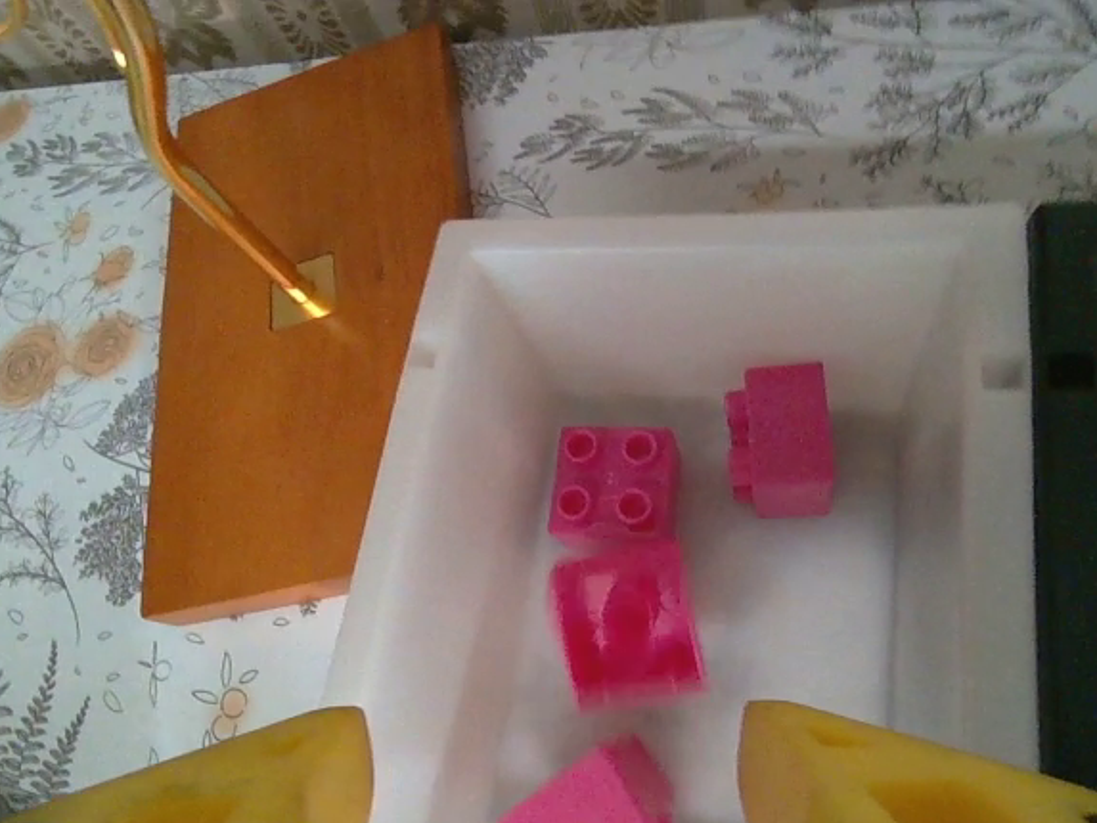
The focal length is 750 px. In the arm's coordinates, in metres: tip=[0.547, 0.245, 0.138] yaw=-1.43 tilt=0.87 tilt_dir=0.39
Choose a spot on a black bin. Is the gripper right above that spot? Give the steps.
Black bin: pixel (1078, 477)
Where the gripper would land: (676, 753)
Error right in the image ≈ 0.078 m
Error up in the image ≈ 0.038 m
Image right, in the arm's axes = (cos(yaw), sin(yaw)) = (cos(-1.43), sin(-1.43)) = (0.140, -0.990)
Image up, in the arm's axes = (-sin(yaw), cos(yaw)) = (0.990, 0.140)
Move = error right × image right + error up × image up = 0.078 × (0.140, -0.990) + 0.038 × (0.990, 0.140) = (0.049, -0.072) m
New position = tip + move = (0.547, 0.245) + (0.049, -0.072) = (0.596, 0.173) m
Distance to move = √(0.049² + (-0.072)²) = 0.087 m
Lined up (within 0.02 m)? 0.087 ≥ 0.02, so no
